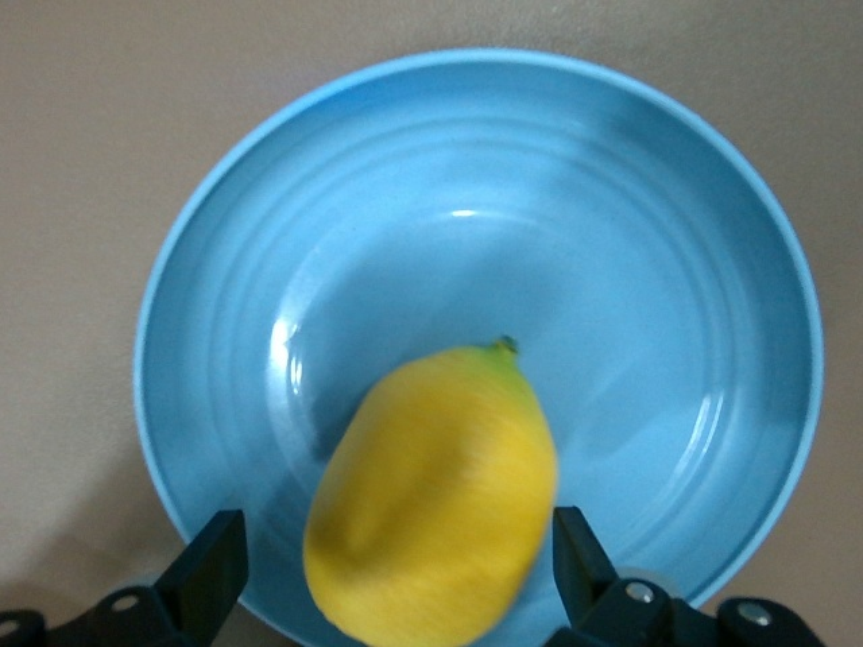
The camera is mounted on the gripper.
- which direction should the robot hand go, and how much, to face the blue plate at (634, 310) straight on
Report lengths in m. Answer in a sentence.
- To point right at the blue plate, I need to shift 0.074 meters to the right and 0.064 meters up.
- Find the distance between the blue plate and the camera. Report lengths in m. Answer in a sentence.
- The depth at the blue plate is 0.165 meters.
- Q: fingertip offset to the yellow lemon in gripper frame? Report lengths in m. Answer in a sentence.
- To bring the fingertips to the yellow lemon, the gripper must move 0.010 meters to the right, 0.019 meters up and 0.031 meters back.
